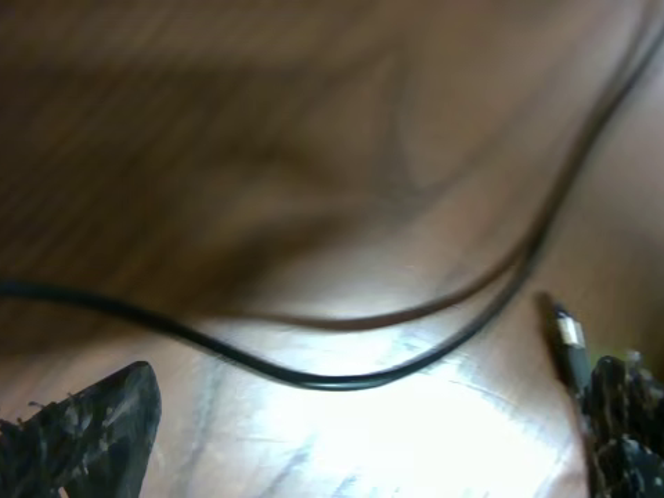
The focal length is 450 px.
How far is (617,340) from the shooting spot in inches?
7.44

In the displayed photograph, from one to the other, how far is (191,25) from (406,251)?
10.3cm

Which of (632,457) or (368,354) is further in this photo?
(368,354)

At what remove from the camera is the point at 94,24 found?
0.139 m

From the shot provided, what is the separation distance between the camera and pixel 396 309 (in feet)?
0.539

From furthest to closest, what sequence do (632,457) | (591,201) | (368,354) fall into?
1. (591,201)
2. (368,354)
3. (632,457)

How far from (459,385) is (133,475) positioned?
0.122 metres

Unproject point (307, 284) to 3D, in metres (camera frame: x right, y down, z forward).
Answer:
(-0.008, 0.012, 0.157)

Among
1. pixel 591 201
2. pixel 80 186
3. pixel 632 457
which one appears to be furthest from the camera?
pixel 591 201

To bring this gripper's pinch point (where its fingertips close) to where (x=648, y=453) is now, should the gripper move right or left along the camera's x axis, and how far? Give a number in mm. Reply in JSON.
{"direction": "right", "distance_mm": 44}

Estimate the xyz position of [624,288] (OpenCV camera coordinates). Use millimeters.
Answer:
(130, 17, 189)

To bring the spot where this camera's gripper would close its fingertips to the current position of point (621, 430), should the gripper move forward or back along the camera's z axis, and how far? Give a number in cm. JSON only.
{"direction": "back", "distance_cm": 2.0}

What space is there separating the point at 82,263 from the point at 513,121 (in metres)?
0.161

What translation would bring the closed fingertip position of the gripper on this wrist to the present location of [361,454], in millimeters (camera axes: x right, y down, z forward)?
(4, 41, 69)

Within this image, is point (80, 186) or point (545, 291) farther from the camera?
point (545, 291)

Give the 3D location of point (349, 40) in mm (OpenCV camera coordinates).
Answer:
(6, -73, 157)

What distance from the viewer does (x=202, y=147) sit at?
5.80 inches

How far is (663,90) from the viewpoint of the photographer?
0.190 metres

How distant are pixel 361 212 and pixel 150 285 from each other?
73mm

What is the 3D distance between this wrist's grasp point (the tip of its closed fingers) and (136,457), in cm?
4.4

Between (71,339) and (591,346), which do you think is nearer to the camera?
(71,339)

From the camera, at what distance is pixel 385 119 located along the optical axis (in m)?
0.161

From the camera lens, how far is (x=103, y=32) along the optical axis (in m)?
0.140

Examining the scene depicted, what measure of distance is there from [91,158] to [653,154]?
22.3 centimetres

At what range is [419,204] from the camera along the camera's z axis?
0.165 meters

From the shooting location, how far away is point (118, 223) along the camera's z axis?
0.143 meters
